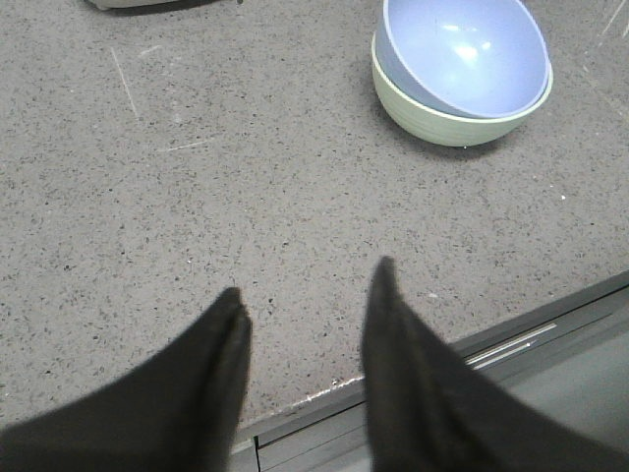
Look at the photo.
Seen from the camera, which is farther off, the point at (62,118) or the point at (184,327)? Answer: Between the point at (62,118) and the point at (184,327), the object deeper in the scene is the point at (62,118).
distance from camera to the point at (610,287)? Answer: The depth of the point at (610,287) is 33.0 cm.
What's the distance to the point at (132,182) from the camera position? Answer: The point at (132,182) sits 34.4 cm from the camera.
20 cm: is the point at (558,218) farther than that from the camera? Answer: yep
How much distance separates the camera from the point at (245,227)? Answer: The distance between the lens and the point at (245,227) is 33.0 cm.
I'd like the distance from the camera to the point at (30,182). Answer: Seen from the camera, the point at (30,182) lies at a depth of 33.7 cm.
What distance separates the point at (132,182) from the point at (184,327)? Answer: Taking depth into account, the point at (132,182) and the point at (184,327) are 11.7 cm apart.
